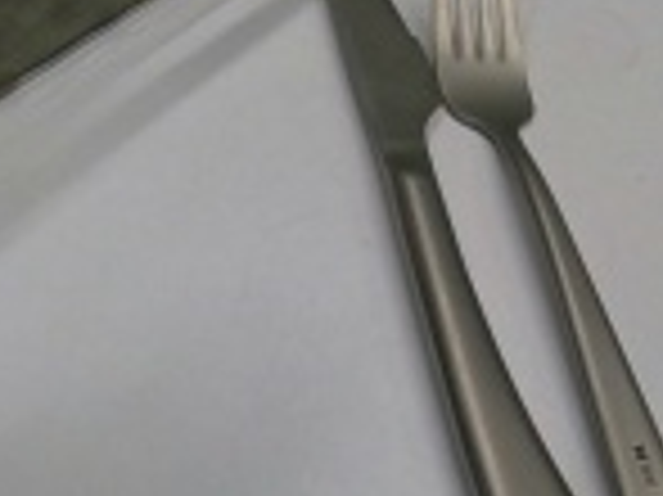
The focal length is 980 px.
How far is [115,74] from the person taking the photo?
24.3 centimetres

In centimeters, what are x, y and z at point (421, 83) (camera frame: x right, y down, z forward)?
(2.2, -4.0, 24.8)

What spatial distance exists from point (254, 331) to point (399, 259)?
0.121 feet

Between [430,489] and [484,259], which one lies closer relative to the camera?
[430,489]

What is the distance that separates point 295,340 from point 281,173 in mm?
49

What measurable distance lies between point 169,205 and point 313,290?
38 millimetres

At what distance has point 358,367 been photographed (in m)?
0.184

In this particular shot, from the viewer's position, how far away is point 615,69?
0.269m

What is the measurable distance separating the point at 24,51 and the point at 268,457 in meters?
0.117

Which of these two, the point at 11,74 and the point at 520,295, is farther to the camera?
the point at 11,74

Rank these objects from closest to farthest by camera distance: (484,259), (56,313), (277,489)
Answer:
(277,489)
(56,313)
(484,259)

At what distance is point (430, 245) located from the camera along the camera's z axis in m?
0.202

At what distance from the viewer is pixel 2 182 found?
0.211 m

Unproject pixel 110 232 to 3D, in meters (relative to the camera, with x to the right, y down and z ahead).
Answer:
(-0.045, -0.003, 0.204)

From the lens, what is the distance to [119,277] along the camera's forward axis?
0.195m

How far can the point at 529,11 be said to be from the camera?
287 mm

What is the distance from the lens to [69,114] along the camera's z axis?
23.0 cm
